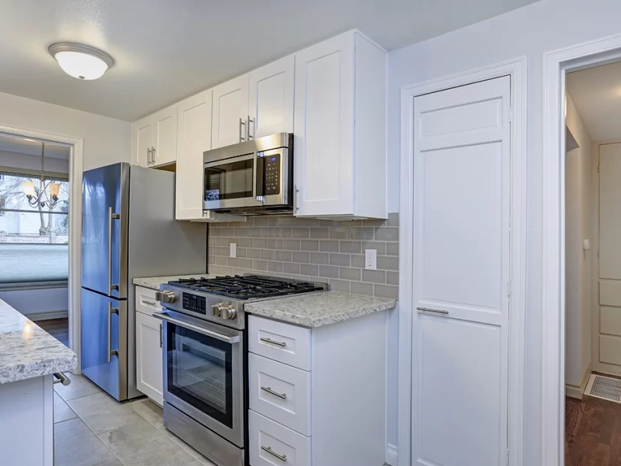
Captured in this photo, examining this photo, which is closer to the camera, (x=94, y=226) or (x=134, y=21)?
(x=134, y=21)

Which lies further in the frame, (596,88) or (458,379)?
(596,88)

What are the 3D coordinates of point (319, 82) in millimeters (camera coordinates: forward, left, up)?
(2150, -42, 805)

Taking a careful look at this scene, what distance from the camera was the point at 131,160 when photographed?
3719mm

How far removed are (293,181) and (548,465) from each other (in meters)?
1.77

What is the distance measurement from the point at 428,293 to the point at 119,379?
7.39ft

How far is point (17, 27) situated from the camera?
196 centimetres

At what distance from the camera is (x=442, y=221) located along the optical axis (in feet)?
6.80

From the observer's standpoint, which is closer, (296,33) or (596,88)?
(296,33)

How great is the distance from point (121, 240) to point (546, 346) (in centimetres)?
265

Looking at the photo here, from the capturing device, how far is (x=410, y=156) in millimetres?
2177

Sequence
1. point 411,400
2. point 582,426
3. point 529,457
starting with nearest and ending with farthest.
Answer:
point 529,457 < point 411,400 < point 582,426

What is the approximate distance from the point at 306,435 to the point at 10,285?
5.09m

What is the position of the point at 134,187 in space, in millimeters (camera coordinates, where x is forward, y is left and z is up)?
(2870, 1300, 334)

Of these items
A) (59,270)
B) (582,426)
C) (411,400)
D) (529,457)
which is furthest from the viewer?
(59,270)

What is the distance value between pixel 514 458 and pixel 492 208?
44.7 inches

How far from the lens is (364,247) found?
2.35 meters

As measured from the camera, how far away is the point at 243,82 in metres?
2.56

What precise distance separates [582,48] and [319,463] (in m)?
2.09

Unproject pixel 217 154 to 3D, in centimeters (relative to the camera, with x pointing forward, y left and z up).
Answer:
(264, 63, 52)

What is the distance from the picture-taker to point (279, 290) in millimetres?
2263

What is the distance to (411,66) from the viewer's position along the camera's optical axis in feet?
7.24

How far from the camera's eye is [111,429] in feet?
7.96
